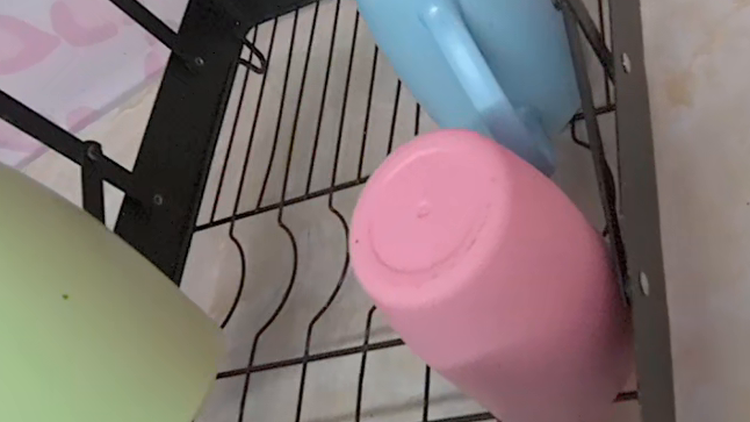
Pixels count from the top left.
Relative position in the image: is the pale yellow-green mug right or left of the pink tumbler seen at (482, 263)?
=> Left.
Is the pink tumbler too wide to fit between gripper fingers opened all the way to 9.6 cm? (yes/no)
=> No.
